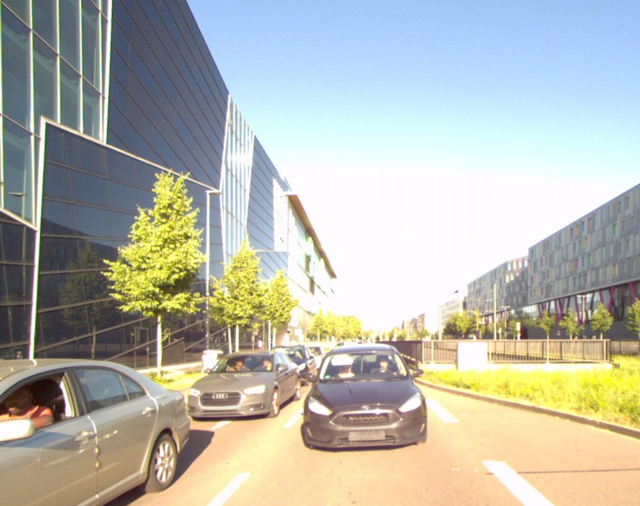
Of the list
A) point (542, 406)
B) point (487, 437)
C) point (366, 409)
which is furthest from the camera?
point (542, 406)

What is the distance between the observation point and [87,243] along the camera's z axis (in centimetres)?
2039

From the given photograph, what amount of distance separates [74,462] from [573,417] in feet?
26.4

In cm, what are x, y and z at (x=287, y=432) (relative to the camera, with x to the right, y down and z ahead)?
(-60, 336, 801)

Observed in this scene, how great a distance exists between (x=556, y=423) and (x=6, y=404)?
8.17 metres

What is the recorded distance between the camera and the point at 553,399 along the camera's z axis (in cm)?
934

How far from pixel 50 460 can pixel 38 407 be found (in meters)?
0.69

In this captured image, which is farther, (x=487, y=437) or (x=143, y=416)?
(x=487, y=437)

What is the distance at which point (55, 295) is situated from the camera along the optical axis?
1809 centimetres

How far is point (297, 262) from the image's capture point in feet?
248

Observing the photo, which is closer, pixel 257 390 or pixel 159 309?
pixel 257 390

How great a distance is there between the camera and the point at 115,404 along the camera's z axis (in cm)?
444

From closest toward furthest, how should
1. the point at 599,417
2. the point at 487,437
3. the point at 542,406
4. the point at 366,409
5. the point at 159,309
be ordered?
the point at 366,409 → the point at 487,437 → the point at 599,417 → the point at 542,406 → the point at 159,309

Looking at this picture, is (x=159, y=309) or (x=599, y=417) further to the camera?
(x=159, y=309)

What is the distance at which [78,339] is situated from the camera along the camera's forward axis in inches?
744

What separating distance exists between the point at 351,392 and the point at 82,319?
54.8 ft

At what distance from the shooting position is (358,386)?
677cm

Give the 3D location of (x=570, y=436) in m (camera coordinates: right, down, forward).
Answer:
(4.18, 2.99, 6.60)

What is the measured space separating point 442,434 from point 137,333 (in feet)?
65.7

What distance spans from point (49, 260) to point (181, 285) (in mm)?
5042

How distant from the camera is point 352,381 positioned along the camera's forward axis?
8066mm

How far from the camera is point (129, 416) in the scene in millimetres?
4388

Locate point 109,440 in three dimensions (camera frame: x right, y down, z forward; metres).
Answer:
(-1.84, 1.65, 3.91)
